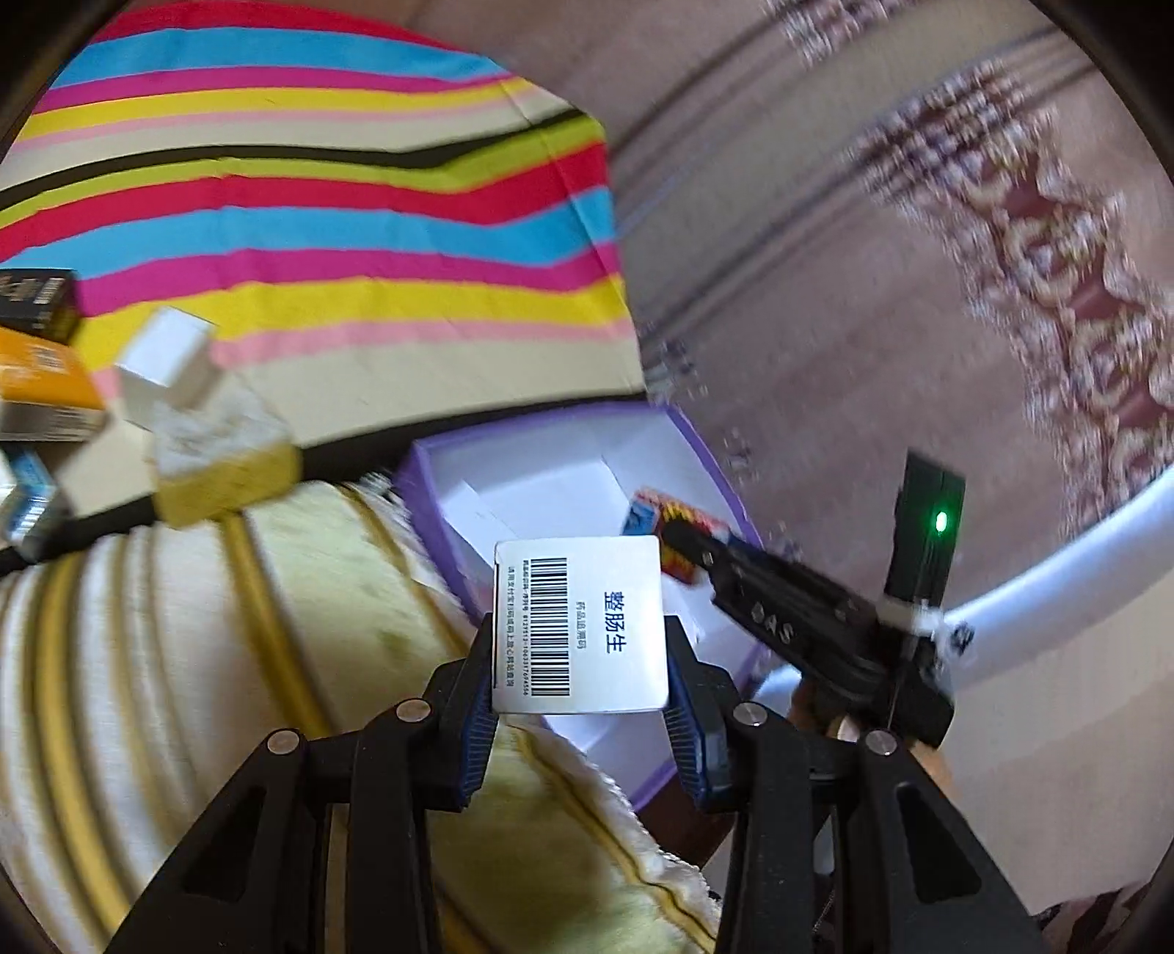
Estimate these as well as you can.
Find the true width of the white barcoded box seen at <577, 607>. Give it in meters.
0.038 meters

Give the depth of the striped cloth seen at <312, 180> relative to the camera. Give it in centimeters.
27.1 centimeters

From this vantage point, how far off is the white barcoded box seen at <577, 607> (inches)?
3.9 inches

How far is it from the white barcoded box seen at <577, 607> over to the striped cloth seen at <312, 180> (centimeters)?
43.1 centimeters

